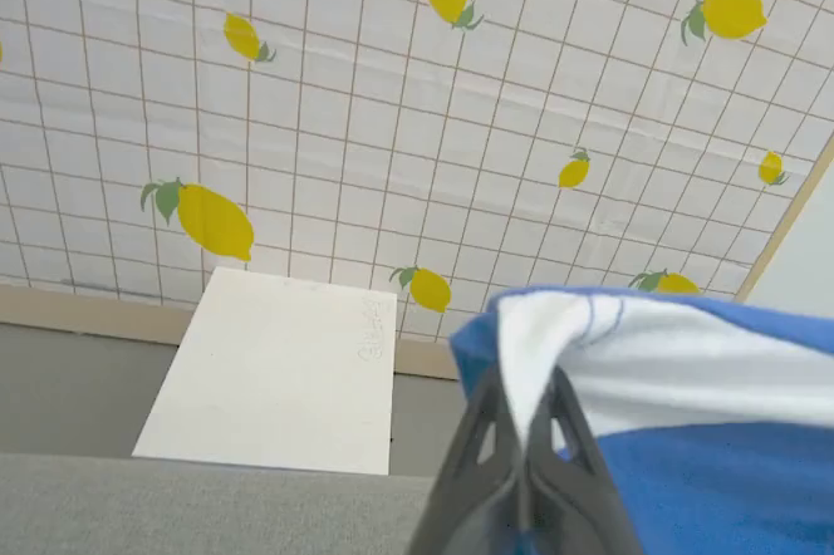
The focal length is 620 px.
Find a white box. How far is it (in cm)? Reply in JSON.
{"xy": [276, 368], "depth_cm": 64.5}
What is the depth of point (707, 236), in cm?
77.6
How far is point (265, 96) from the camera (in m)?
0.613
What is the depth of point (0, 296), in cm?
73.2
